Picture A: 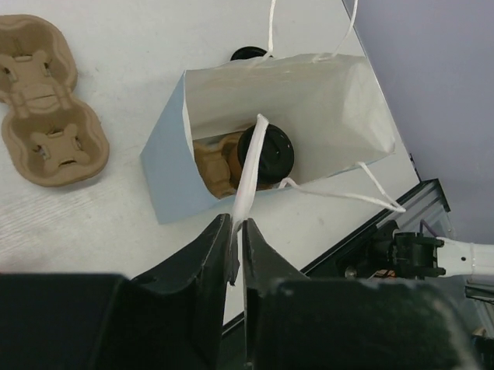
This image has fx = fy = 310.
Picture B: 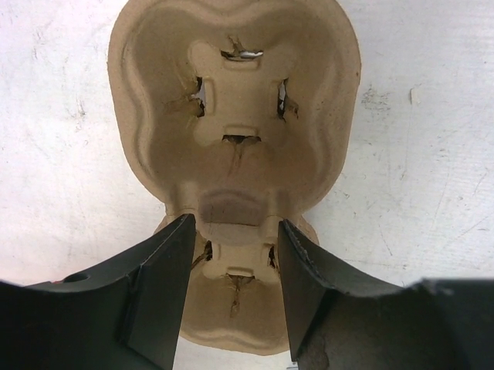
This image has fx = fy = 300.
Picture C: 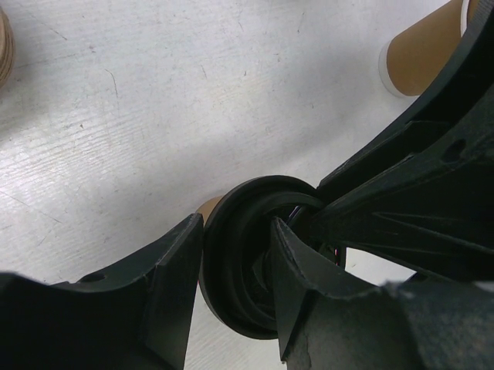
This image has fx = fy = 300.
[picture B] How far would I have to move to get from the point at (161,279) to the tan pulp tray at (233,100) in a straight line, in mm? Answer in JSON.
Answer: {"value_mm": 101}
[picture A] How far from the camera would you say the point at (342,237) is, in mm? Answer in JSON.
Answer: {"value_mm": 624}
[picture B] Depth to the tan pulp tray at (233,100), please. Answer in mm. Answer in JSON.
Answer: {"value_mm": 160}
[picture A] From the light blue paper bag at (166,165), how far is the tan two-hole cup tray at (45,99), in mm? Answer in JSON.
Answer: {"value_mm": 183}
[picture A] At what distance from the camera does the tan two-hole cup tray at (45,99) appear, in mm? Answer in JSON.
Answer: {"value_mm": 369}
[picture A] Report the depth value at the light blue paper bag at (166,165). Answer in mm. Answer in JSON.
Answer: {"value_mm": 330}
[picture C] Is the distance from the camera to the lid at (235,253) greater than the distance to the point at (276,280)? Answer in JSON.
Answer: {"value": true}
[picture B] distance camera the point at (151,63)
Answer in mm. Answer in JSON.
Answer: {"value_mm": 127}
